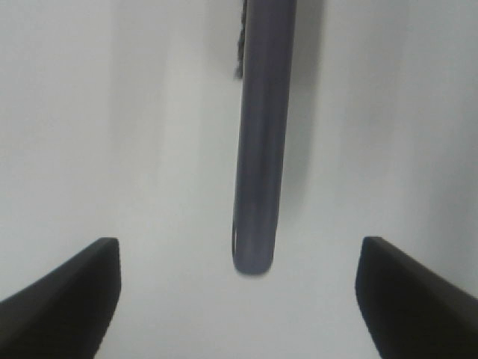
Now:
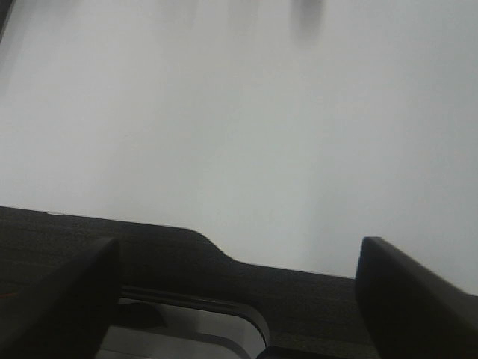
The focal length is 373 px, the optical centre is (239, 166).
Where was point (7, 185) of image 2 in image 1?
out of view
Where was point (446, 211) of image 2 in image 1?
out of view
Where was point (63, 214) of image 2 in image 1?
out of view
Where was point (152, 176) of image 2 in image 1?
out of view
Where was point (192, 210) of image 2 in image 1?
out of view
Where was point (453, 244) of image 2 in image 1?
out of view
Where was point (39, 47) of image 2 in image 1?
out of view
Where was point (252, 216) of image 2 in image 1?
out of view
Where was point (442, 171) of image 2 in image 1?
out of view
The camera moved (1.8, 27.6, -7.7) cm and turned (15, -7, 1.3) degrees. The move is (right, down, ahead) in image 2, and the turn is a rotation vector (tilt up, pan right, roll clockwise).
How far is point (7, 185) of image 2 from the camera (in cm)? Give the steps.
Same point in image 1: out of view, so can't triangulate
Depth ≈ 40.9 cm
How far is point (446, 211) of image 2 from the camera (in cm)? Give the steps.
Same point in image 1: out of view, so can't triangulate
Depth ≈ 33.5 cm
